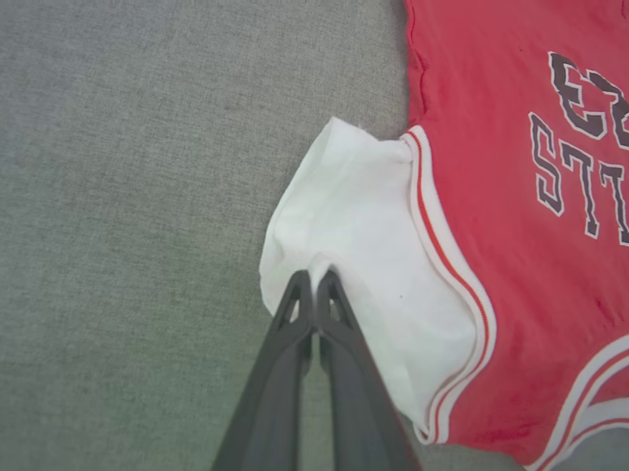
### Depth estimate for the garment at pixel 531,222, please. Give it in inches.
6.8

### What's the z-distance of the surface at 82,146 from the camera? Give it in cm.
13.9

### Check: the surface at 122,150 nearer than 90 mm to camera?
no

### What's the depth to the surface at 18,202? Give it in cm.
13.0

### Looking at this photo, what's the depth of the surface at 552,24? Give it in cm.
22.8

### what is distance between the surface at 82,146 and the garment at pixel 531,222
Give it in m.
0.226

